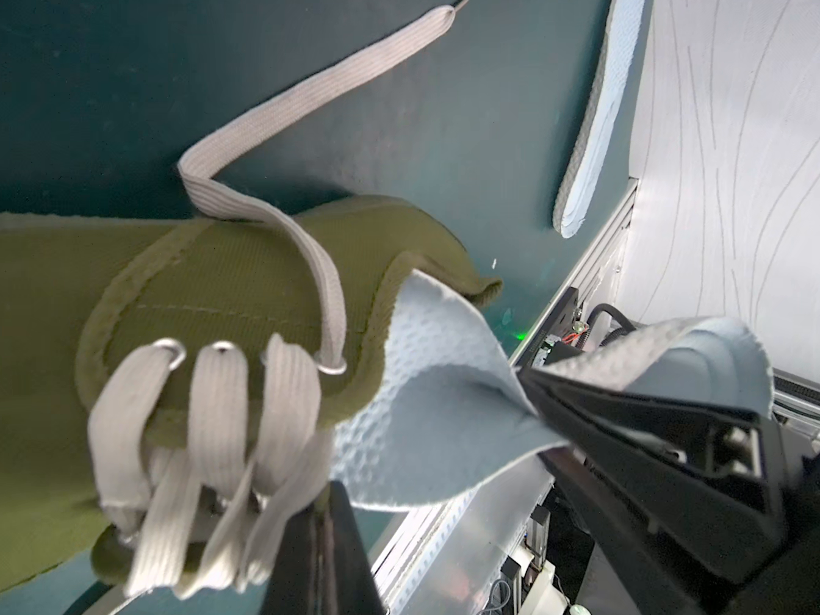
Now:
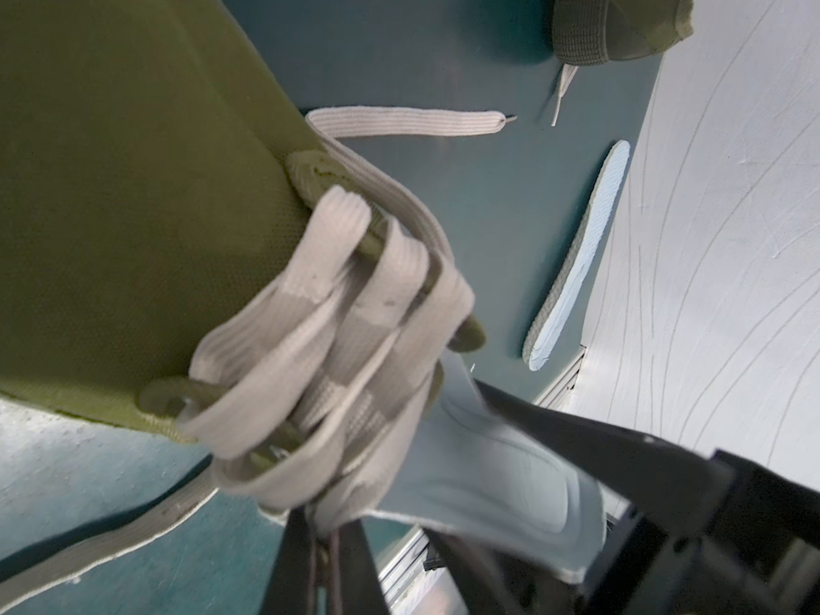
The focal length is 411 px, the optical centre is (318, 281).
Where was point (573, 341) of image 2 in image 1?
[618, 180]
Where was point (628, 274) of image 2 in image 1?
[677, 84]
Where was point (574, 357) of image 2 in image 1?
[625, 194]
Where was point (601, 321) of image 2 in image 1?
[651, 147]
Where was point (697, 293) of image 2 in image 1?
[766, 83]
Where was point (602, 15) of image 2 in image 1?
out of view
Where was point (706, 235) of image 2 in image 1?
[774, 7]
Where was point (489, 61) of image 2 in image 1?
out of view
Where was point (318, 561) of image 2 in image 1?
on the gripper
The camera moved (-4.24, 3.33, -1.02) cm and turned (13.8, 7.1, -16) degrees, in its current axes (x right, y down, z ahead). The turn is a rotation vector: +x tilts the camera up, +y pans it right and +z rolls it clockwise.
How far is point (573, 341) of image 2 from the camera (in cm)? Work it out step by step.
In image 1: (618, 180)
Lens distortion: small
Corrected for the turn = (618, 180) rotated by (-13.8, -7.1, 16) degrees = (546, 356)
Shift in x = 546 − 573 = -27 px
Pixels from centre = 546 − 318 = 228 px
Depth = (focal length × move right − pixels from centre × move ahead) ÷ shift = (411 × (-4.24) − 228 × (-1.02)) ÷ (-27) = (-1742.64 − (-232.56)) ÷ (-27) = -1510.08 ÷ (-27) = 55.9 cm
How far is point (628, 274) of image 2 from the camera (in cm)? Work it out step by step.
In image 1: (677, 84)
Lens distortion: small, but non-square pixels can throw off triangulation
Depth ≈ 56.1 cm
